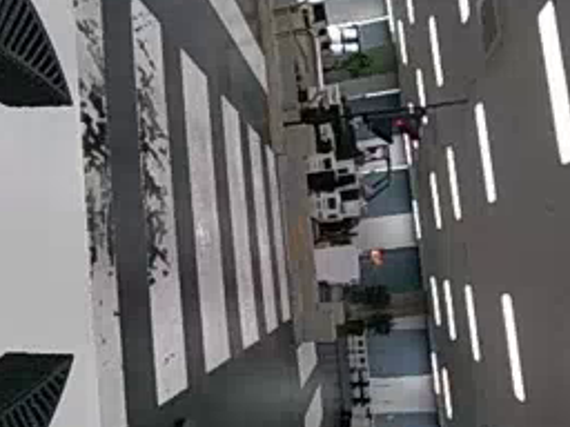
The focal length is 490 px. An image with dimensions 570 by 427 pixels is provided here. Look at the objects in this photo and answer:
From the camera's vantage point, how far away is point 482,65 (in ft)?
20.00

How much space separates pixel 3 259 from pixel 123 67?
2218mm

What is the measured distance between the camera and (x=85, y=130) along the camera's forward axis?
2.03 metres

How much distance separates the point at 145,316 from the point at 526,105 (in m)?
4.11

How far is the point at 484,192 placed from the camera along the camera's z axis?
6705mm

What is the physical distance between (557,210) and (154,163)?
11.197 feet

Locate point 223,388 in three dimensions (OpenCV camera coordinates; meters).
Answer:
(-0.448, 1.265, 3.430)

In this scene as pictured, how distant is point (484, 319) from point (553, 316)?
2.95 meters

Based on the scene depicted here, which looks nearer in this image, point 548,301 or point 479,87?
point 548,301

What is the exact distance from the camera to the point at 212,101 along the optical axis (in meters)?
3.98

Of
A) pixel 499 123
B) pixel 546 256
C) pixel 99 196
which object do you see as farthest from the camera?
pixel 499 123

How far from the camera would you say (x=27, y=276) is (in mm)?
516

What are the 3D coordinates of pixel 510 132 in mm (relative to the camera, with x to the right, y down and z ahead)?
(2356, -851, 5314)

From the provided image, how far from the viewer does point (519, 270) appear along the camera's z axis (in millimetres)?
5520

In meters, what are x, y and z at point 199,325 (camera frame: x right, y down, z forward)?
(-0.565, 0.735, 3.101)

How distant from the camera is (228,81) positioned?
182.23 inches

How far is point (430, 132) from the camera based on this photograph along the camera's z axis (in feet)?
33.27

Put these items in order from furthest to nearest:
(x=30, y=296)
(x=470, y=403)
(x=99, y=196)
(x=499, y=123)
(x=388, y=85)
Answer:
(x=388, y=85), (x=470, y=403), (x=499, y=123), (x=99, y=196), (x=30, y=296)

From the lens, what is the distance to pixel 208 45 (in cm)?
407.0

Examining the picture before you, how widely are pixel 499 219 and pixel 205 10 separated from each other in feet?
13.90

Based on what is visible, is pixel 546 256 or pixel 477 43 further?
pixel 477 43

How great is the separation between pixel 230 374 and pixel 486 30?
4643 millimetres

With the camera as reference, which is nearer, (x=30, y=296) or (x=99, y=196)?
(x=30, y=296)
